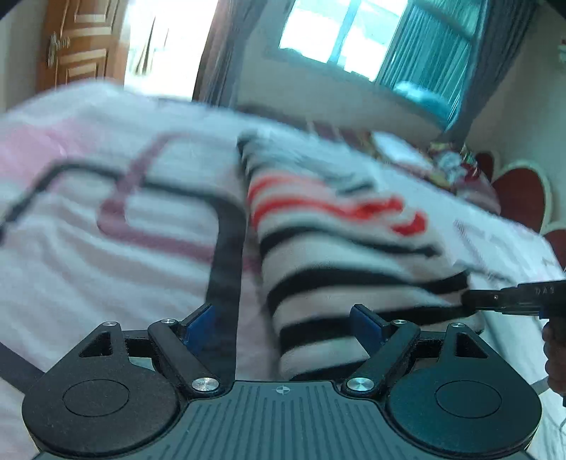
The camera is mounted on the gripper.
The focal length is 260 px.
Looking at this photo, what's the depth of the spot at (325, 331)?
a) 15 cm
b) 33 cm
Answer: a
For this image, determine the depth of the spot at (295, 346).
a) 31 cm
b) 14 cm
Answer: b
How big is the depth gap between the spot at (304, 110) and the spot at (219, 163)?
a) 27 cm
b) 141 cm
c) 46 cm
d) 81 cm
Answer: b
